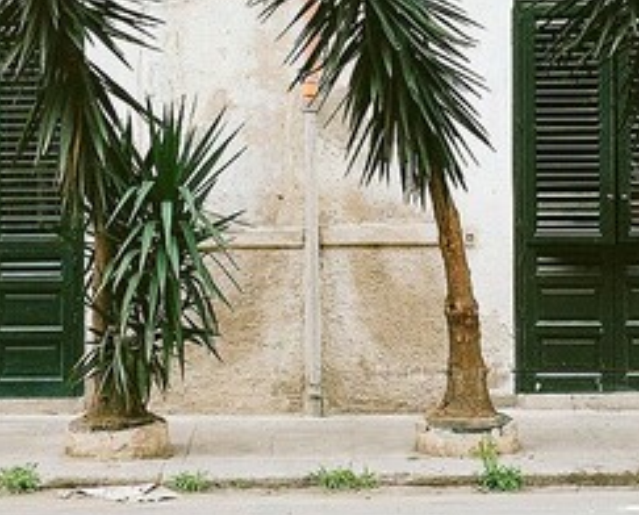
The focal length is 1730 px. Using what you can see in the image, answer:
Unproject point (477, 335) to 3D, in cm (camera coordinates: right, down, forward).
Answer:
(103, 50, 1137)

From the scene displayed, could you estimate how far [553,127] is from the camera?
13115 mm

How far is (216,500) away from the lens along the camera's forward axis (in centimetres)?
1031

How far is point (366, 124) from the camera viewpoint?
1193 centimetres

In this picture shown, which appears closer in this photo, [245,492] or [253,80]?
[245,492]

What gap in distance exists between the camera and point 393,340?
13.1 m

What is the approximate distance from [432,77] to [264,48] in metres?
2.53

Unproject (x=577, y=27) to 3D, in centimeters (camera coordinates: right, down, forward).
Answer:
(163, -145, 1090)

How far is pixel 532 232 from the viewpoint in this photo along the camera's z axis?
13.1 metres

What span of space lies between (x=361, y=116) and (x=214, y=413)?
3215 mm

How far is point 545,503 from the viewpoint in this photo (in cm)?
1010

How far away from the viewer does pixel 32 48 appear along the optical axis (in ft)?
34.9

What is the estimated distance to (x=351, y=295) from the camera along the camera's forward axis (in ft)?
43.0

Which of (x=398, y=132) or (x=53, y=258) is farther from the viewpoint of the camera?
(x=53, y=258)

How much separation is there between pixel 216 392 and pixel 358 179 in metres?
1.93

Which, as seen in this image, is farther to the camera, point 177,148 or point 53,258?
point 53,258

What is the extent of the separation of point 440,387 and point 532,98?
2294mm

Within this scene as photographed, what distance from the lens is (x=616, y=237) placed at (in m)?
13.1

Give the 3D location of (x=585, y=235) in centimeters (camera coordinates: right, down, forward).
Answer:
(200, -17, 1309)

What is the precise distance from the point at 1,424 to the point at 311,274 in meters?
2.52

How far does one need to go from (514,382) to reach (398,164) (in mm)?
2271
